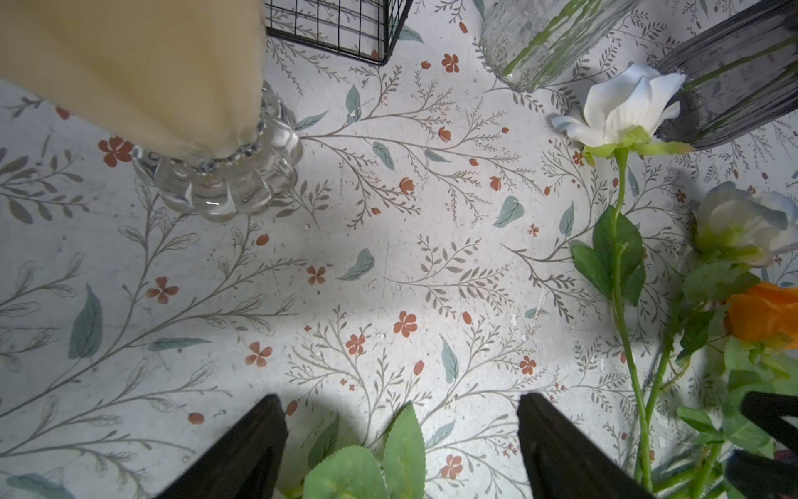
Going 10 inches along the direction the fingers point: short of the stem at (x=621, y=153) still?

no

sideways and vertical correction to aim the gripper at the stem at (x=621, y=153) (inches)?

right: 7.4 inches, up: 1.9 inches

